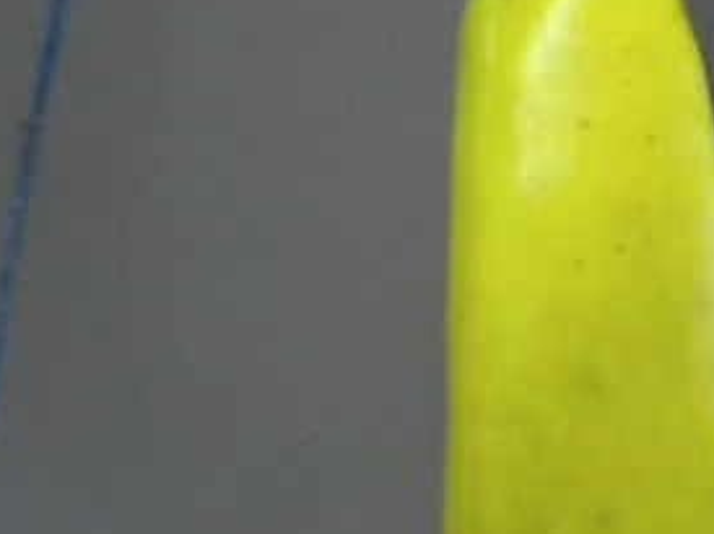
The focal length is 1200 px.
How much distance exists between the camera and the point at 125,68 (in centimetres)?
50.8

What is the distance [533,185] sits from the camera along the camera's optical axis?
140 millimetres

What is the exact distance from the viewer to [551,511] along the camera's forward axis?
13.2cm

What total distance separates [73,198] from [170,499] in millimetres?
131

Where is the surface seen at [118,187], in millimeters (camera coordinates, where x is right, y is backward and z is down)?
(-98, -508, -33)

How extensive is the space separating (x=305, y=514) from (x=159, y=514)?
0.07 m

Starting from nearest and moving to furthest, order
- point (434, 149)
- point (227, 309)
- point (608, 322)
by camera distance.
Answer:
point (608, 322), point (434, 149), point (227, 309)

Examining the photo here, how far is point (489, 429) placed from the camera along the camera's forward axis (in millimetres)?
138

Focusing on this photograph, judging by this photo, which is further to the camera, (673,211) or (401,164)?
(401,164)

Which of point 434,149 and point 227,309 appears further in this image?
point 227,309

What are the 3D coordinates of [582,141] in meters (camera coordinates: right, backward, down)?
(0.026, -0.138, -0.015)

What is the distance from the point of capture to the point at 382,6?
0.45m

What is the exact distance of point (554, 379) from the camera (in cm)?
13.4

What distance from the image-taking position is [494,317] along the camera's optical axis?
139 millimetres

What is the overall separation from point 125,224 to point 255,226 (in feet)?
0.21

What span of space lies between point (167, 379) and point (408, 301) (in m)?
0.11

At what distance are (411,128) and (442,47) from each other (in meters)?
0.03

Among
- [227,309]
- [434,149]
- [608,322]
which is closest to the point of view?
[608,322]

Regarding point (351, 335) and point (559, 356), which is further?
point (351, 335)

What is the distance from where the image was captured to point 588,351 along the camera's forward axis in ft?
0.43

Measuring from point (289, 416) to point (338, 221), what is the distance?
7.5 cm

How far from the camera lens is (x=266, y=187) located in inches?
18.53

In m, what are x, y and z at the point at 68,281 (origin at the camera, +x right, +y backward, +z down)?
(-0.119, -0.520, 0.005)
